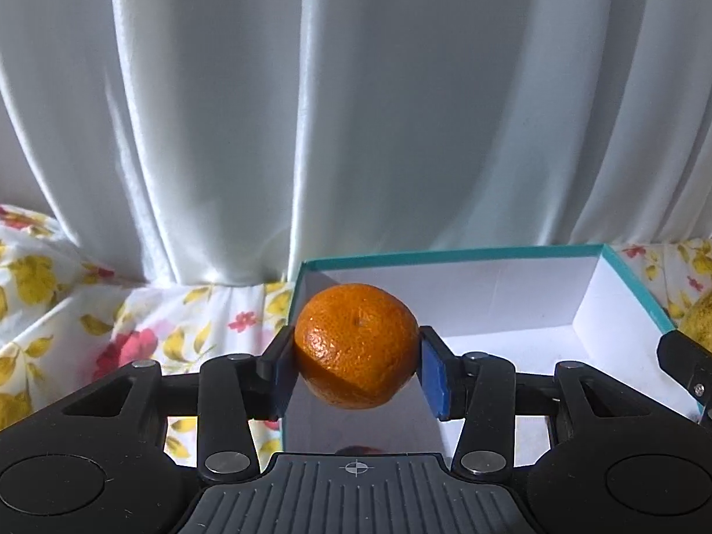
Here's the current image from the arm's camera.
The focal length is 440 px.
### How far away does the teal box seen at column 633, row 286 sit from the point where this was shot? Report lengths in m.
Its depth is about 0.315 m.

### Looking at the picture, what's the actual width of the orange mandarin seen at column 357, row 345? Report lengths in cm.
Around 3.7 cm, I'd say.

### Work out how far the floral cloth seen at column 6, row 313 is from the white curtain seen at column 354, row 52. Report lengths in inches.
Somewhere around 16.3 in.

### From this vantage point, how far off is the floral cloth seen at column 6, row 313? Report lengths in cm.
32.2 cm.

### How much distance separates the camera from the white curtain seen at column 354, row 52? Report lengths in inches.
Around 13.1 in.

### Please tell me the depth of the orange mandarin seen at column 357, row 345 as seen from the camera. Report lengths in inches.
Somewhere near 4.7 in.

